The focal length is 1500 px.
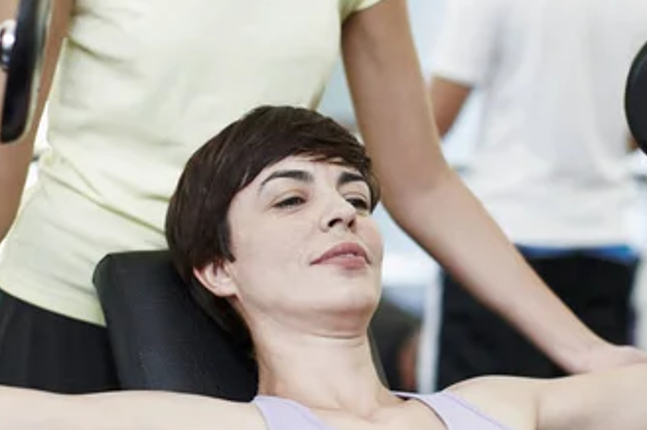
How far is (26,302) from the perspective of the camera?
1.42 meters

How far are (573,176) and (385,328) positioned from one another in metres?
2.00

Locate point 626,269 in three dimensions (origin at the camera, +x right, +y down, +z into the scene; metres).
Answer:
(0.50, 0.09, 2.51)

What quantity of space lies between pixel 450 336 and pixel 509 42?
0.50m

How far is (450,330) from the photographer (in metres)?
2.48

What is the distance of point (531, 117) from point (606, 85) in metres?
0.14

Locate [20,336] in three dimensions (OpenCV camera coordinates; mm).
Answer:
(-286, 115, 1416)

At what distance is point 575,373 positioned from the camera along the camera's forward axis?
158cm

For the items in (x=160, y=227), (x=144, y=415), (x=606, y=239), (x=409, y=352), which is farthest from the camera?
(x=409, y=352)

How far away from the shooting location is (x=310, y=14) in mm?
1446

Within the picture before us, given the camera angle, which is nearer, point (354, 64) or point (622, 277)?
point (354, 64)

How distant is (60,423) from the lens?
3.88 feet

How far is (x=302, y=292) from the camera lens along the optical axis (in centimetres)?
137

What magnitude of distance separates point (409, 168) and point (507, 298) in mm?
172

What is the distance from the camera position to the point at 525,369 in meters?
2.44

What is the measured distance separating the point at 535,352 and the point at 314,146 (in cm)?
110

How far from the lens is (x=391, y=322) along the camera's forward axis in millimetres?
4475

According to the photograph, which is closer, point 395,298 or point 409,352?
point 409,352

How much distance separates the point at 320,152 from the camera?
1.42 metres

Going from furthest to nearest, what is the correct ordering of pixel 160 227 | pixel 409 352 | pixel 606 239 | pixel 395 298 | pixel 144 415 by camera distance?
pixel 395 298 > pixel 409 352 > pixel 606 239 > pixel 160 227 > pixel 144 415

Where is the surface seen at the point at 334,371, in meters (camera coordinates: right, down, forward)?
(0.01, 0.15, 1.40)

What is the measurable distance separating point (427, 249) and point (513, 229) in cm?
90

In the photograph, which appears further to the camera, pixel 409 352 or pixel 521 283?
pixel 409 352
